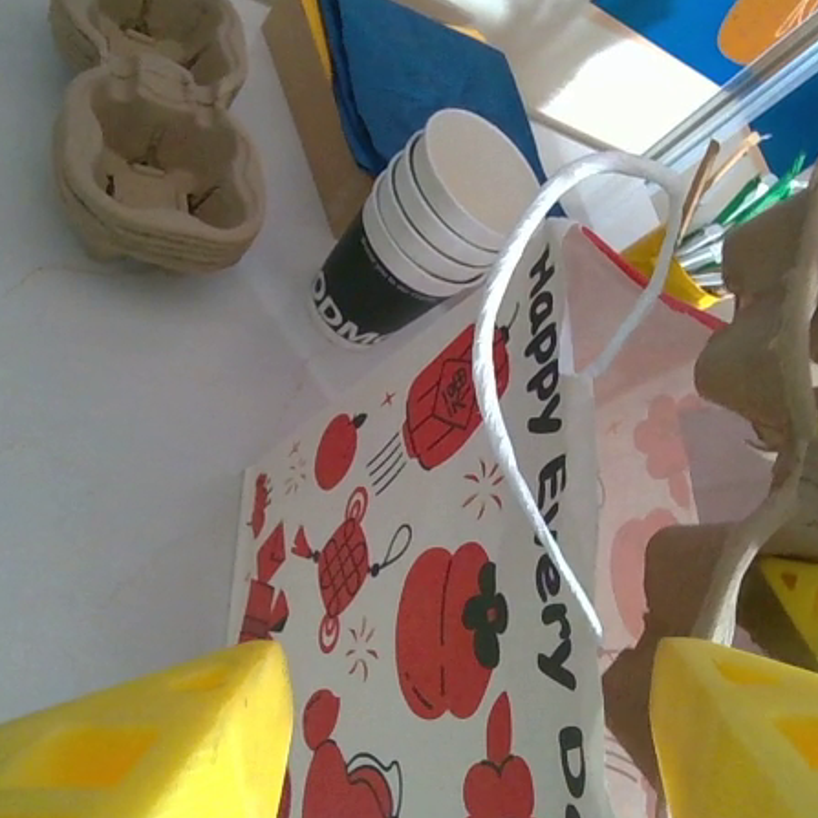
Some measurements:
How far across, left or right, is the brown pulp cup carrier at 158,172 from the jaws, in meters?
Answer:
0.182 m to the left
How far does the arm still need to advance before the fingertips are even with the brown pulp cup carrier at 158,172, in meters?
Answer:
roughly 0.371 m
